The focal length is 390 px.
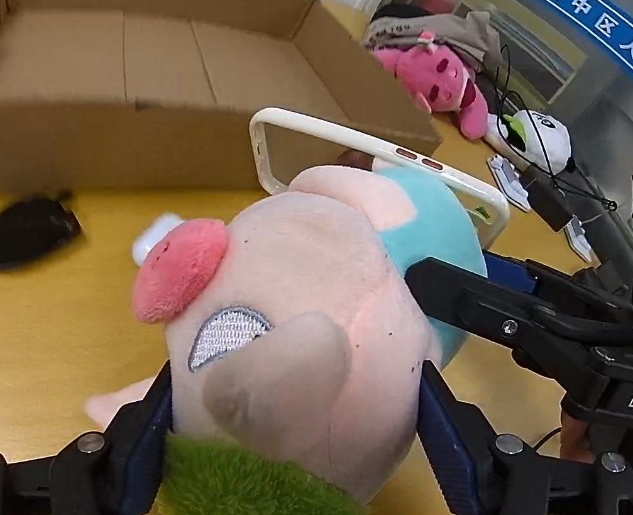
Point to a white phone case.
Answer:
(367,156)

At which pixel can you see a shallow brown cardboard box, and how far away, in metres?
(153, 75), 0.330 metres

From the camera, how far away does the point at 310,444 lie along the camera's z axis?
0.086 m

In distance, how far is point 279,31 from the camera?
0.507 meters

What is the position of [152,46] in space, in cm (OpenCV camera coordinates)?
(-18.4, -24.2, 36.5)

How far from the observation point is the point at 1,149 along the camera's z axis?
0.519ft

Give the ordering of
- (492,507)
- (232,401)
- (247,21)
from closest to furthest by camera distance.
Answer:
(492,507) → (232,401) → (247,21)

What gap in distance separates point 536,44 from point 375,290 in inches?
37.08

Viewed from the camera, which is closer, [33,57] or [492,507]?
[492,507]

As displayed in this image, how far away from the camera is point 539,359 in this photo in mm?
105

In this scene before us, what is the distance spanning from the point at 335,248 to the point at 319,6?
0.510 metres

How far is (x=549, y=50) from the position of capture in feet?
2.253

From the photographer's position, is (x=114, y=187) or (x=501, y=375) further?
(x=501, y=375)

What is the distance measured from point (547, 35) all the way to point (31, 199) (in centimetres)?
99.5

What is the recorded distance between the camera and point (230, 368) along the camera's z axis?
0.291 ft

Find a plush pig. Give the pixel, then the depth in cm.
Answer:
[304, 332], 9.3 cm

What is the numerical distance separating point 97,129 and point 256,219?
134mm

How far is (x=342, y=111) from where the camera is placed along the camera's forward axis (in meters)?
0.450

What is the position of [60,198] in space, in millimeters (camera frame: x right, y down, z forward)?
(-166, -39, 210)

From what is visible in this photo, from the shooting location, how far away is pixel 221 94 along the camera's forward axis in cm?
35.7
